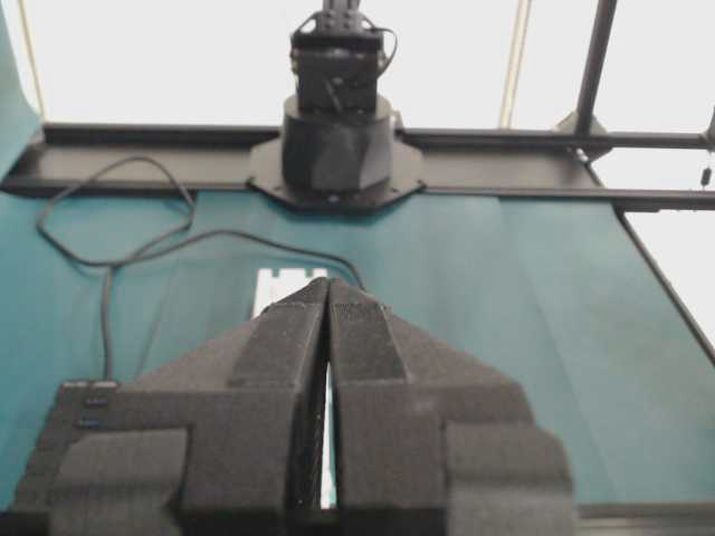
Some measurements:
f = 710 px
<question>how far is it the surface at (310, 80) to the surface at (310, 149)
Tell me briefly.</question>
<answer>Close to 70 mm.</answer>
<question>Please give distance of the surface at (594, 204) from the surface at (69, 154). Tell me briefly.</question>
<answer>Roughly 631 mm.</answer>
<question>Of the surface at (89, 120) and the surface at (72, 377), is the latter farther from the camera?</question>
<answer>no</answer>
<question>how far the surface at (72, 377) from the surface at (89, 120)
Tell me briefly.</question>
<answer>Estimated: 542 mm.</answer>
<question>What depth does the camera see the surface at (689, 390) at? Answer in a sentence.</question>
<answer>I'd say 551 mm.</answer>
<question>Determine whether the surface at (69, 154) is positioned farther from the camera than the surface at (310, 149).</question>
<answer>yes</answer>
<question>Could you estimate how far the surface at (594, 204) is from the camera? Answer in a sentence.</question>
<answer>It's about 805 mm away.</answer>
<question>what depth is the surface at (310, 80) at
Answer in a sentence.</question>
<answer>It's about 728 mm away.</answer>
